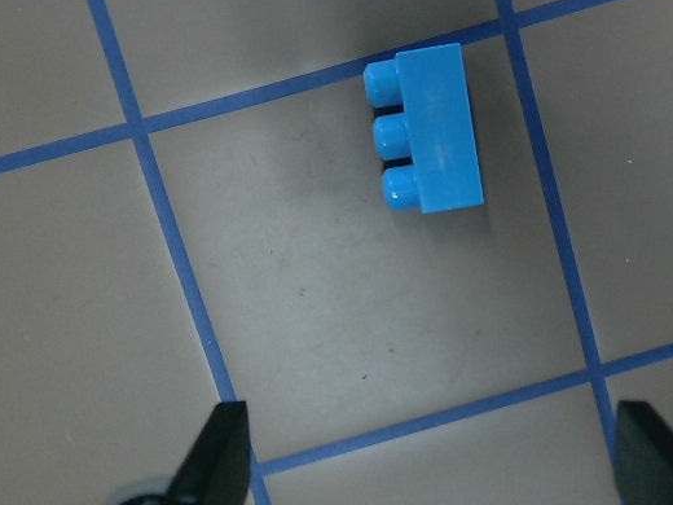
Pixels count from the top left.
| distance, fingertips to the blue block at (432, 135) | 21 cm. |
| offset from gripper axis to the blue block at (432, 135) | Right: 1 cm, up: 7 cm. |
